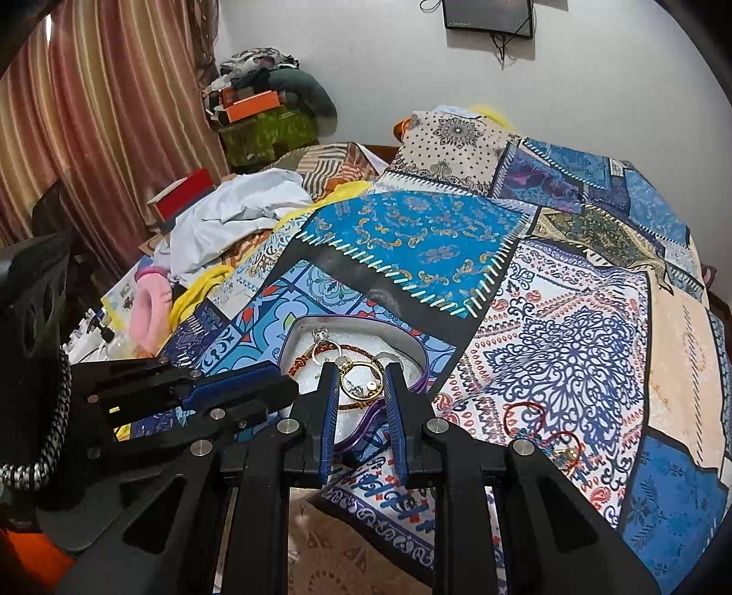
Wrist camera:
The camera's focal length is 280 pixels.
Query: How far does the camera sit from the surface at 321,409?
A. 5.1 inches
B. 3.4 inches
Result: B
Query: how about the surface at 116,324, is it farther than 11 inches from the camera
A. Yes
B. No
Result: A
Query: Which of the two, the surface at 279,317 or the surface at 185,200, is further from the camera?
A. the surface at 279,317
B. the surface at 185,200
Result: B
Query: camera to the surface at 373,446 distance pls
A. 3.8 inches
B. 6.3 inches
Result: B
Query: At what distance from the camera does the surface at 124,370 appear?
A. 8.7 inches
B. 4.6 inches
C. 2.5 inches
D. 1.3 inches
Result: B
